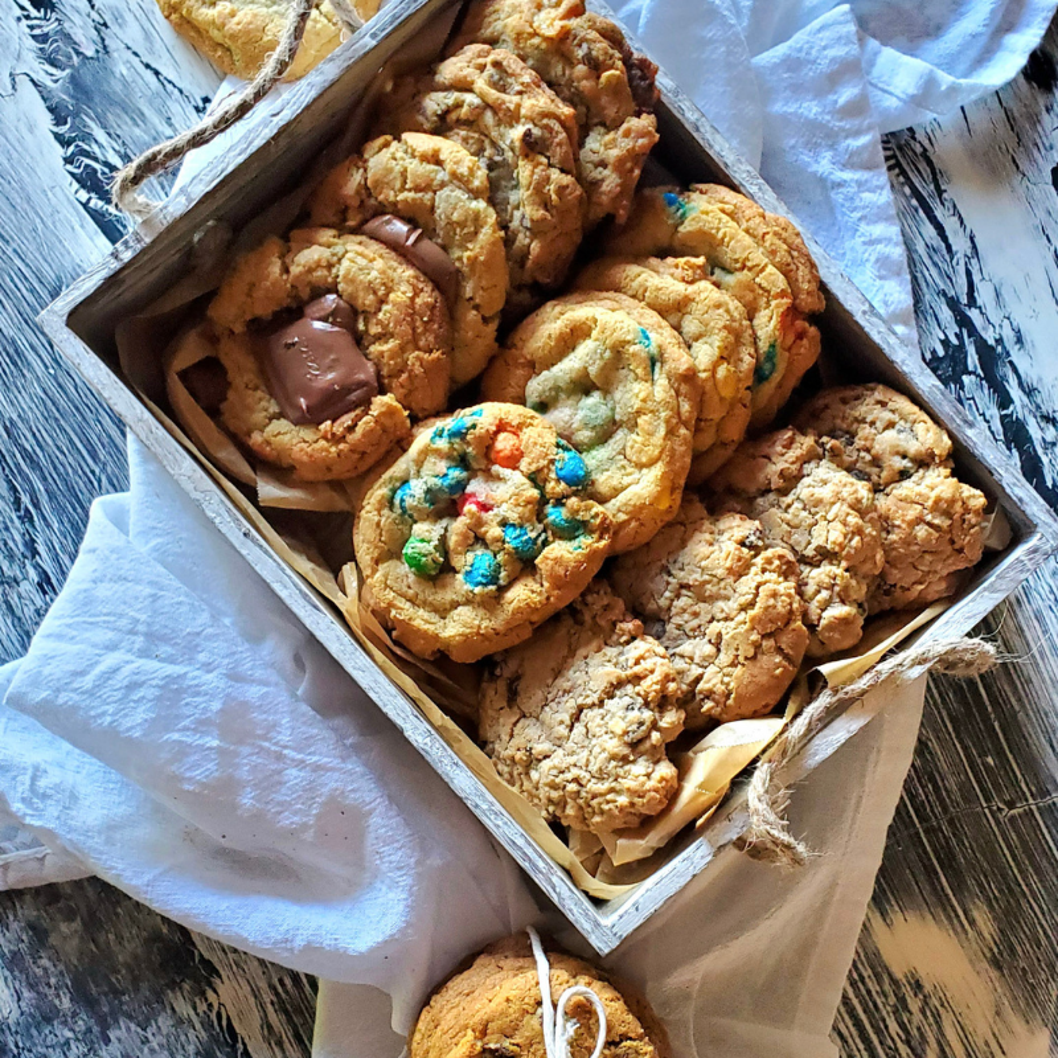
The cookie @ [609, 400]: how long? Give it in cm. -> about 7.8cm
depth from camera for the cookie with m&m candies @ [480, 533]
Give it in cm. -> about 49.9cm
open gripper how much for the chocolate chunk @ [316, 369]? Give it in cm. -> about 4.0cm
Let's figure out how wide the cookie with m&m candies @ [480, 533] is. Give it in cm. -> about 8.1cm
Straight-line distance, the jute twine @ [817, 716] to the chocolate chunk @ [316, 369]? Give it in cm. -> about 19.4cm
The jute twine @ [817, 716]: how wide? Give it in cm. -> about 0.8cm
